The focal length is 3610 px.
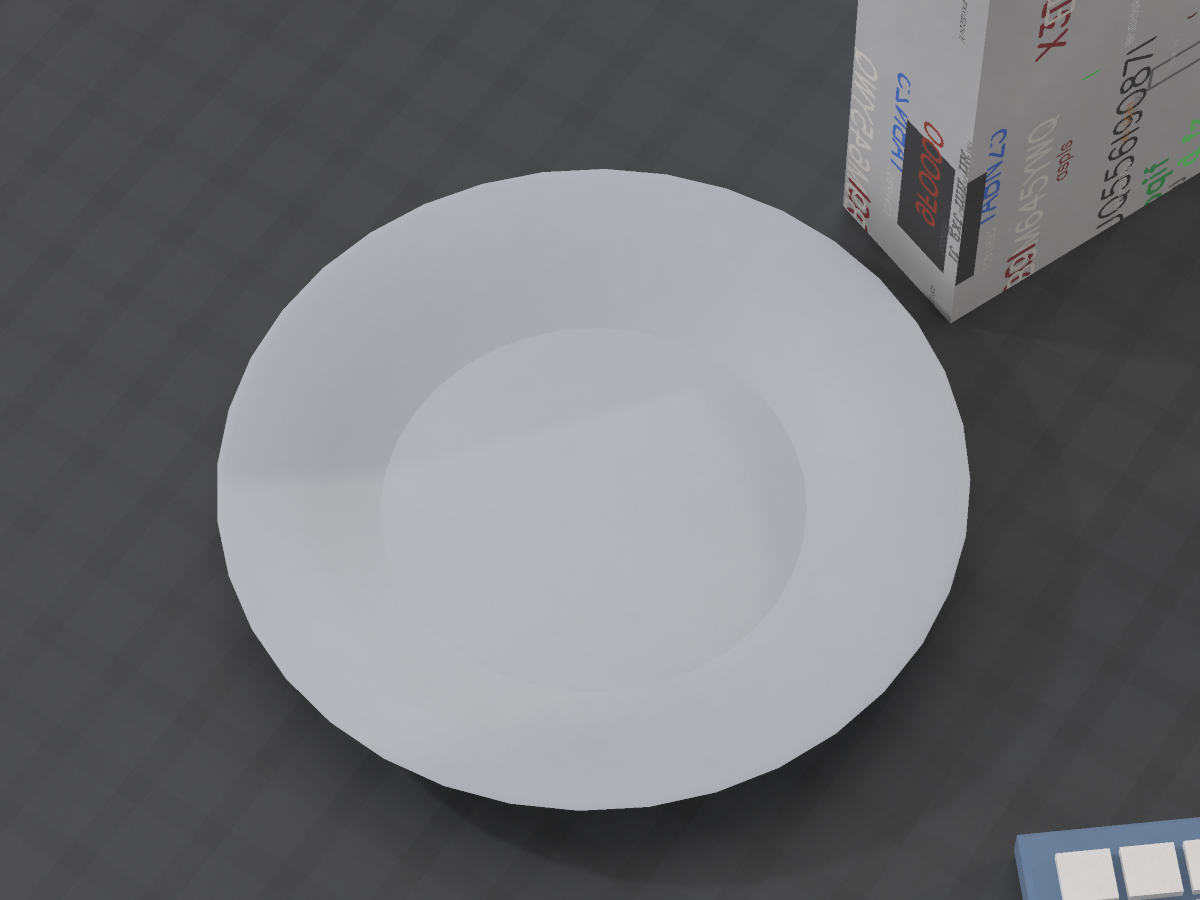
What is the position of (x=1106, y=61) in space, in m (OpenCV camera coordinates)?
(0.156, -0.119, 1.110)

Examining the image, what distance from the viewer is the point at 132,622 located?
44.25 inches

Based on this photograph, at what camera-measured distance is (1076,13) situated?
3.531 feet

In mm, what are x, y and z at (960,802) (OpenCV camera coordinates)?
(108, 106, 1087)

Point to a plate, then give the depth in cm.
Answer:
(593, 489), 114.3 cm

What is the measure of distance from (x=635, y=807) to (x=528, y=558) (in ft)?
0.341

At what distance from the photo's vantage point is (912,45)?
1097 mm

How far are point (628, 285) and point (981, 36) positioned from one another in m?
0.174

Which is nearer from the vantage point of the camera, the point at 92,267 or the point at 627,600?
the point at 627,600

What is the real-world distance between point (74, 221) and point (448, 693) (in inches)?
8.89

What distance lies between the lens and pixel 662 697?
43.32 inches

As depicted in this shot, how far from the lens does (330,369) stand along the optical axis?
3.791 ft

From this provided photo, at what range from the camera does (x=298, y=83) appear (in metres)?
1.236

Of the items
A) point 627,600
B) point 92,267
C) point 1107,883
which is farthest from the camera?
point 92,267

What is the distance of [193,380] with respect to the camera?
1.172m

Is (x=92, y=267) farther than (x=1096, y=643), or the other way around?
(x=92, y=267)

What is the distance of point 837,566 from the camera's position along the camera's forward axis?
1.121m

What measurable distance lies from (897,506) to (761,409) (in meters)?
0.061
